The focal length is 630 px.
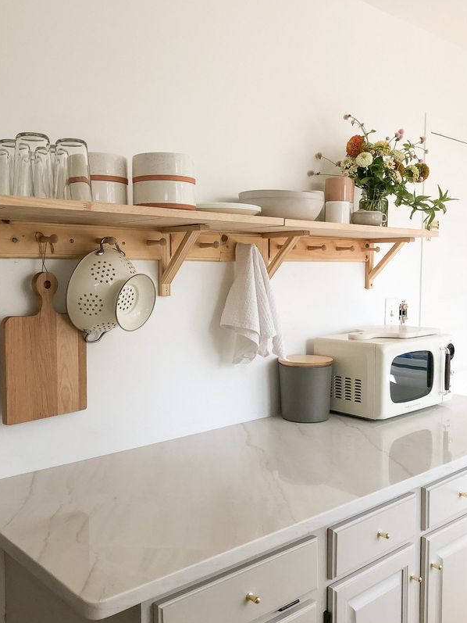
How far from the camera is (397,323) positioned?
2660 millimetres

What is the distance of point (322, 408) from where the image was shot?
81.7 inches

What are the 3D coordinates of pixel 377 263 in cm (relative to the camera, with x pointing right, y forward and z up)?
(59, 256, 20)

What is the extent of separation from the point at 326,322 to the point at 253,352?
1.60ft

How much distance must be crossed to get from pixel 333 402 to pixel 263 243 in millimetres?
606

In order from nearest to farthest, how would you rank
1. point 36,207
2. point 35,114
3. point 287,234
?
point 36,207
point 35,114
point 287,234

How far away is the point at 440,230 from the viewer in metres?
2.85

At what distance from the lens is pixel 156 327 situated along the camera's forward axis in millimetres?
1812

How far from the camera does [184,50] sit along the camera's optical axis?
1844mm

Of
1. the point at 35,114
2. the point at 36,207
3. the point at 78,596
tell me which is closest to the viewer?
the point at 78,596

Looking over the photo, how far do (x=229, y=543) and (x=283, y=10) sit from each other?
1.73m

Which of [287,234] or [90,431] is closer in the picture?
[90,431]

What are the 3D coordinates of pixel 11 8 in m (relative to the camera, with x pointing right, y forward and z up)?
(-0.52, 1.49, 0.71)

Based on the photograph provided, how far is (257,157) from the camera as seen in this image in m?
2.05

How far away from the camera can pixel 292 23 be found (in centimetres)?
215

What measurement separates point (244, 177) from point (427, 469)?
3.41 ft

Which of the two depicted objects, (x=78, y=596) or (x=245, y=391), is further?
(x=245, y=391)

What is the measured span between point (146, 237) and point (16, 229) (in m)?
0.37

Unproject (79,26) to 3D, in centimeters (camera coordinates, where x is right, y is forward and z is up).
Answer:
(-39, 161, 72)

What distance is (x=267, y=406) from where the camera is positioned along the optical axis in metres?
2.14

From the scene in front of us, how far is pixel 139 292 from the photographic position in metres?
1.67

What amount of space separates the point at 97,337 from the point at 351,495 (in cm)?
75

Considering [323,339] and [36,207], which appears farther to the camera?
[323,339]
